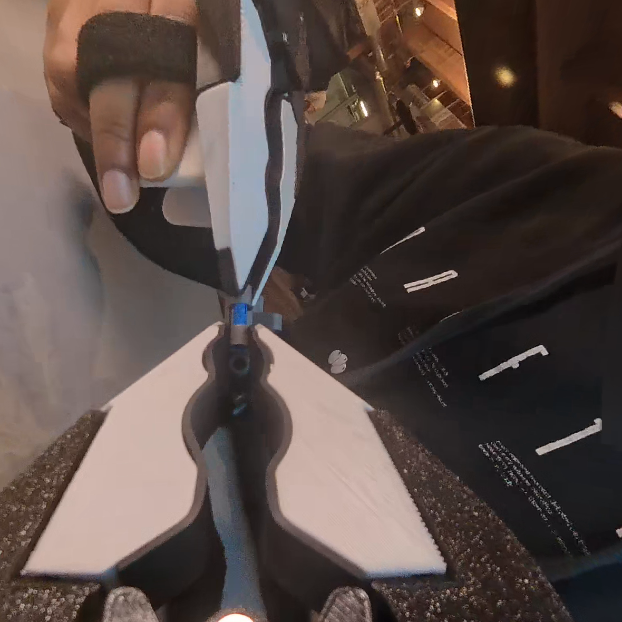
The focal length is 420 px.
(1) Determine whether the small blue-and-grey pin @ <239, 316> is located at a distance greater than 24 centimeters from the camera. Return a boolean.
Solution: False
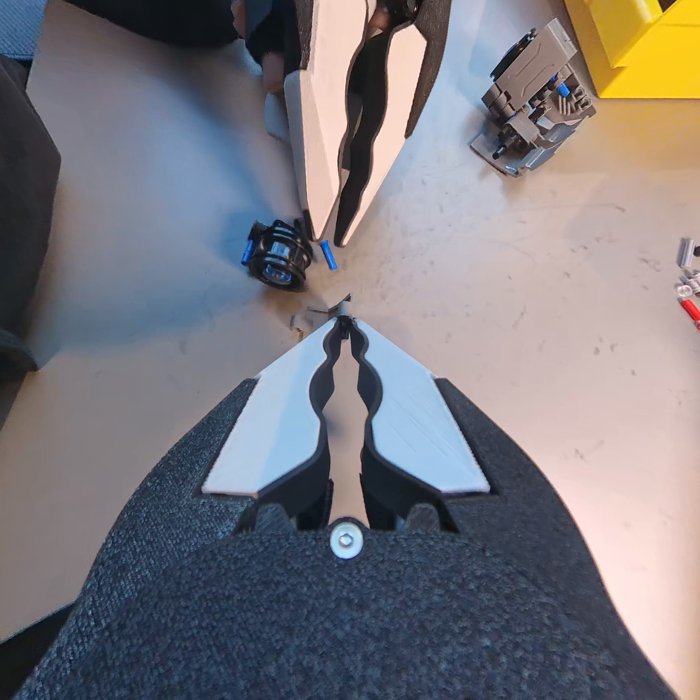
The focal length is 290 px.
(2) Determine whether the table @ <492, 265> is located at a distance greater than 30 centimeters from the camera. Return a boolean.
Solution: False
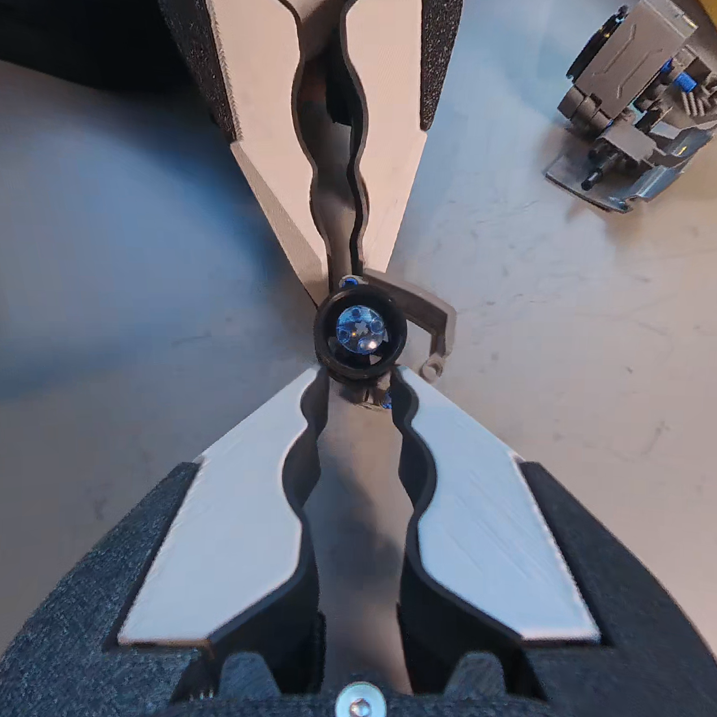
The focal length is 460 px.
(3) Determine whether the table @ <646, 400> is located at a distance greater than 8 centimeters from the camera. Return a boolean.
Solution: True
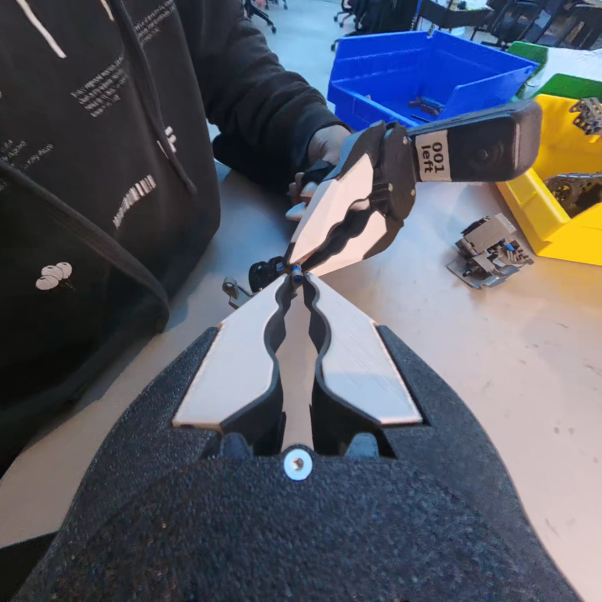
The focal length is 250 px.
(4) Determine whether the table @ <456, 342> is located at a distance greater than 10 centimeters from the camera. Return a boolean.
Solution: True
